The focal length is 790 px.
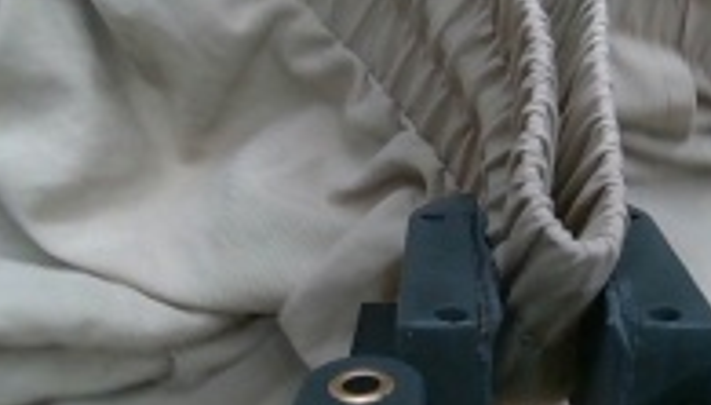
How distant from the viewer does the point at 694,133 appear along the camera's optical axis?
7.65 inches

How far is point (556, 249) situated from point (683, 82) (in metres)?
0.127

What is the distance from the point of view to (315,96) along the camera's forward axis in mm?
184

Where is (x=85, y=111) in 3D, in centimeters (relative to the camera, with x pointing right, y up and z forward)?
(-5.9, 2.0, 18.3)

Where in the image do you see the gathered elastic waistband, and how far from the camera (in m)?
(548, 169), 0.095 m

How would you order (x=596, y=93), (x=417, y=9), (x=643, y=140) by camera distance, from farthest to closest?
(x=643, y=140) > (x=417, y=9) > (x=596, y=93)

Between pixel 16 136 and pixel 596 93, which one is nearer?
pixel 596 93

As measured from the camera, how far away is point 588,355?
89mm

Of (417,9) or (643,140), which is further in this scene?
(643,140)

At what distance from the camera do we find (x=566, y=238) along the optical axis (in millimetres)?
87

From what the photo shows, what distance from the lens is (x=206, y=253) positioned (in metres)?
0.165

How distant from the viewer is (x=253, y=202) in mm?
170

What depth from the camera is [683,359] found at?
0.074 metres

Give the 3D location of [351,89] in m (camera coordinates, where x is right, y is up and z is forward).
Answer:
(0.000, 0.026, 0.182)

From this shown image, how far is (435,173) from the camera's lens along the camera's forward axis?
6.52 inches

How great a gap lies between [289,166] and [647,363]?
0.113 metres

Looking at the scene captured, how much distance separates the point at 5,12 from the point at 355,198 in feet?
0.310
